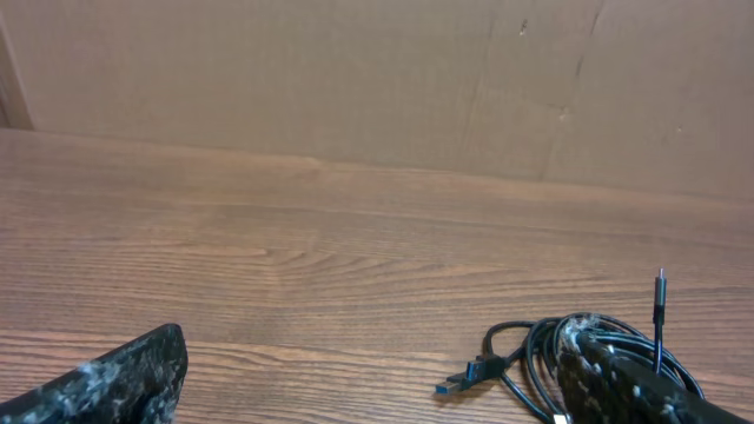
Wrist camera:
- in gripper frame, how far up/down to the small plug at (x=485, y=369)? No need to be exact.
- The gripper should go 6 in down.
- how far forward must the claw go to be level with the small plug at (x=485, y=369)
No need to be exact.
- About 5 in.
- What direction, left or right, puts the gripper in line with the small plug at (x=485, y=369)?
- Right, judging by the image.
